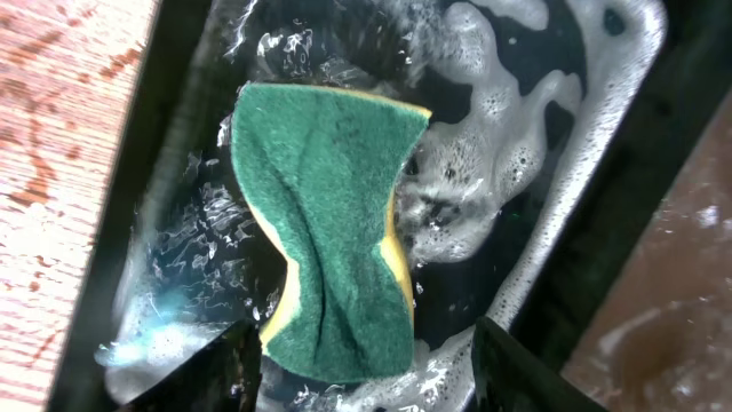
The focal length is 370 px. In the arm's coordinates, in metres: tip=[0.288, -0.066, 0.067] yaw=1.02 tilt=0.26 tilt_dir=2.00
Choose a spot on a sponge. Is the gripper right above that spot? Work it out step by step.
Sponge: pixel (326, 229)
Spot straight below the gripper: (346, 269)
Offset right in the image ≈ -0.007 m
Offset up in the image ≈ 0.016 m
Image right, in the arm's axes = (cos(yaw), sin(yaw)) = (cos(1.02), sin(1.02)) = (0.523, 0.852)
Image up, in the arm's axes = (-sin(yaw), cos(yaw)) = (-0.852, 0.523)
Move = offset right × image right + offset up × image up = -0.007 × (0.523, 0.852) + 0.016 × (-0.852, 0.523) = (-0.017, 0.002) m
New position = tip + move = (0.288, -0.066) + (-0.017, 0.002) = (0.271, -0.064) m
Length of the move = √((-0.017)² + 0.002²) = 0.017 m
Lined up (within 0.02 m)? 0.017 < 0.02, so yes
